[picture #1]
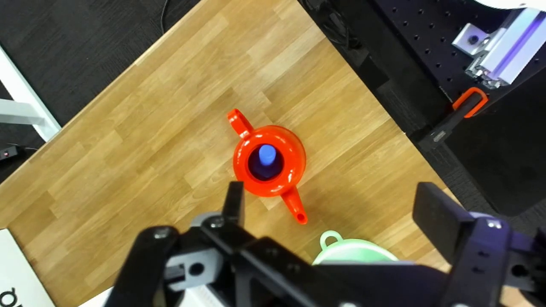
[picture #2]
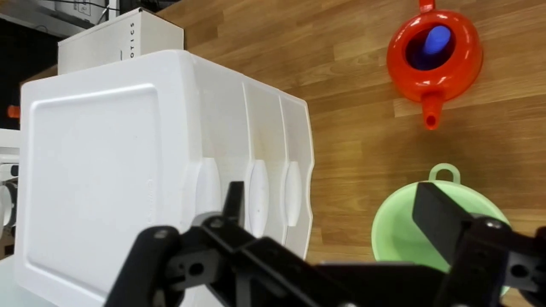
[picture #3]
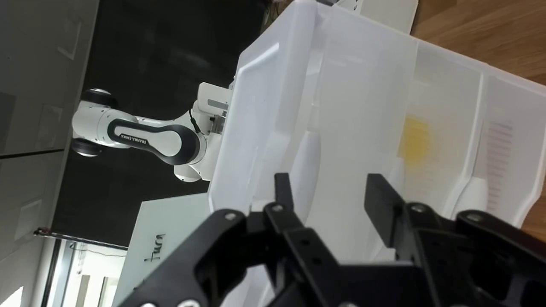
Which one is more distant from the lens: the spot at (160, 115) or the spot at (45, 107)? spot at (45, 107)
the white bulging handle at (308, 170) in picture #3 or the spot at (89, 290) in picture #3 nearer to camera white bulging handle at (308, 170) in picture #3
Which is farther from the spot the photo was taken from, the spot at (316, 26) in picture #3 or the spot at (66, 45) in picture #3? spot at (66, 45) in picture #3
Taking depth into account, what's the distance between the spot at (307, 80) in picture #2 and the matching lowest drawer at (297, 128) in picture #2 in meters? 0.142
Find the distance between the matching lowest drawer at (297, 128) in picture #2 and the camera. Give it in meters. 0.440
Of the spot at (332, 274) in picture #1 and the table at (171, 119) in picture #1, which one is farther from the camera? table at (171, 119) in picture #1
